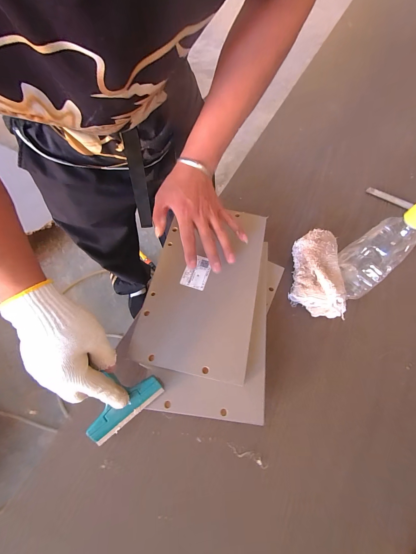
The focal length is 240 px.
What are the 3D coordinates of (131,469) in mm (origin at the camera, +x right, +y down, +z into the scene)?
(-105, 264, 333)

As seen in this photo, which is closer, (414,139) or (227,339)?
(227,339)

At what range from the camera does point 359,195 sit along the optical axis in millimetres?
568

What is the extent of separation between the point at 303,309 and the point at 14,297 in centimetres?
41.7

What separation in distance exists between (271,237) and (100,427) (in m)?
0.428

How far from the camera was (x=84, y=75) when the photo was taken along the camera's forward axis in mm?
224

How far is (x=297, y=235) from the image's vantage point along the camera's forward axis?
1.683ft

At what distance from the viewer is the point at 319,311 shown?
0.407 m

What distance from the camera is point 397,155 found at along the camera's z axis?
0.644m

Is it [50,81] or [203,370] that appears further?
[203,370]

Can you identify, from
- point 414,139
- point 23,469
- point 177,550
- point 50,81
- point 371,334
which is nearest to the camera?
point 50,81

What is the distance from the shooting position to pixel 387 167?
61.9 centimetres

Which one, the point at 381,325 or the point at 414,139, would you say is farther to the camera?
the point at 414,139

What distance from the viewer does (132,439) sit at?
34.2 cm

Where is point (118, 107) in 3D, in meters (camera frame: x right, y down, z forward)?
(-0.102, -0.194, 0.279)

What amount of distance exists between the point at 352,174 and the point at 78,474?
779 mm

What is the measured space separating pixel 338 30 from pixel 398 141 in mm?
630

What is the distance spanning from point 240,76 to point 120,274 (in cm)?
61.9

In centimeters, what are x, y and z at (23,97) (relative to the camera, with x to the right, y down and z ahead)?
(-17.9, -17.4, 23.6)

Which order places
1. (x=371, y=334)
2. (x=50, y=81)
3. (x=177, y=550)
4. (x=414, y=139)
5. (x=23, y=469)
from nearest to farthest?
(x=50, y=81)
(x=177, y=550)
(x=371, y=334)
(x=414, y=139)
(x=23, y=469)

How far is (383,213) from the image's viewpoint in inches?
21.29

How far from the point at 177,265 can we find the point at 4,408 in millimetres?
949

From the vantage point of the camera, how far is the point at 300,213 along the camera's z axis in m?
0.536
